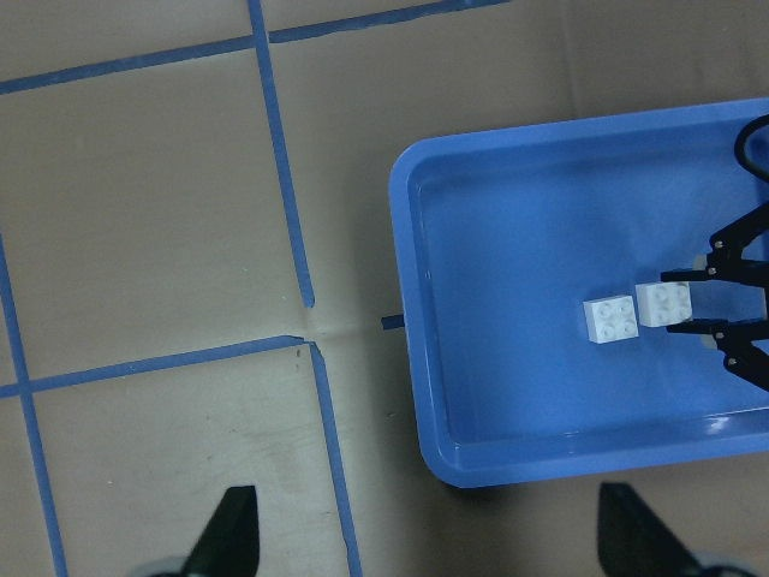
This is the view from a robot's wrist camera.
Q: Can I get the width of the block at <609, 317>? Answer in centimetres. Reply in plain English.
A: About 3.7 centimeters.
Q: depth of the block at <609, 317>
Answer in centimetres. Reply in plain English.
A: The camera is 42.9 centimeters from the block at <609, 317>.
